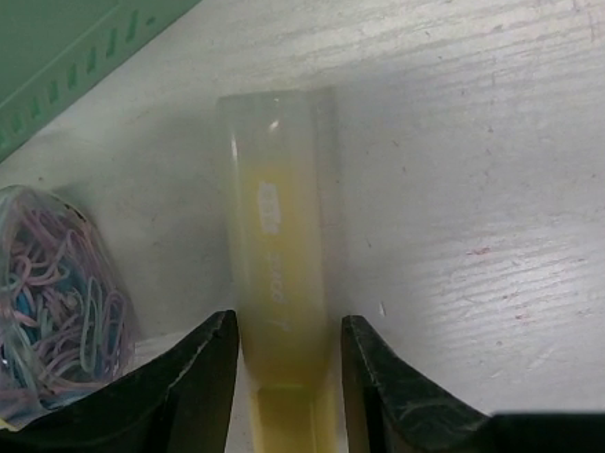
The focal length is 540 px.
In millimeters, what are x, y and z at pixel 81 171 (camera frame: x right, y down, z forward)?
(-61, -15, 150)

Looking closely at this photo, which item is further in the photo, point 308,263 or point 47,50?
point 308,263

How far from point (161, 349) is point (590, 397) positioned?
0.122m

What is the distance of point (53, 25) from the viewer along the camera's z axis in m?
0.108

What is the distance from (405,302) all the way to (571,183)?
0.051m

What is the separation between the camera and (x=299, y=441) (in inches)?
5.75

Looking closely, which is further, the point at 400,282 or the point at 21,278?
the point at 400,282

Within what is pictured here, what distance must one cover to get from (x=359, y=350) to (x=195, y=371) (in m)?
0.033

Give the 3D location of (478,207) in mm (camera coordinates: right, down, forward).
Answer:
(45, -5, 138)

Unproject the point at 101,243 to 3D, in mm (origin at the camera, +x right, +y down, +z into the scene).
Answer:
(-56, 5, 152)

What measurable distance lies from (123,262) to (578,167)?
0.123 m

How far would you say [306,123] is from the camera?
135mm

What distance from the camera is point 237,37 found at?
0.138m

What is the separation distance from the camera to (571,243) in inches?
5.38

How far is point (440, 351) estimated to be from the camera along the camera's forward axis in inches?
5.78

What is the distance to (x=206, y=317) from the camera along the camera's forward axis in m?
0.154

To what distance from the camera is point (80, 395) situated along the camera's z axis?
0.127m

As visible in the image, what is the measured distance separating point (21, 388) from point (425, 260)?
10.0 centimetres

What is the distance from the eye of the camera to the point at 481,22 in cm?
12.9

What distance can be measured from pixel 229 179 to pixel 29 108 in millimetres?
52
